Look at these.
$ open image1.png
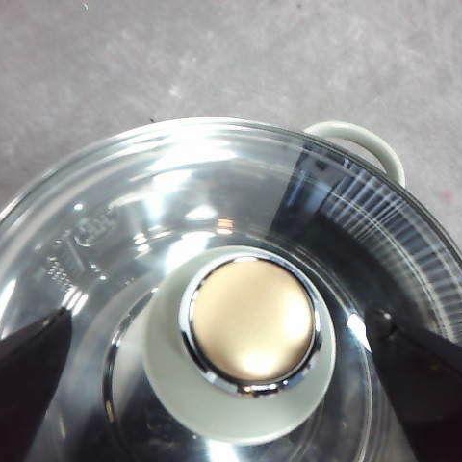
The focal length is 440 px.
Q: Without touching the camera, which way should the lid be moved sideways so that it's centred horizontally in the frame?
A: right
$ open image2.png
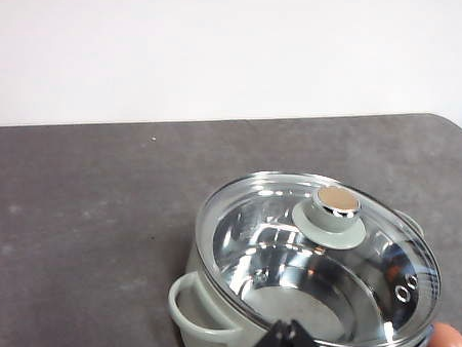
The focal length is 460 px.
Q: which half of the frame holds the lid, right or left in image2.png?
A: right
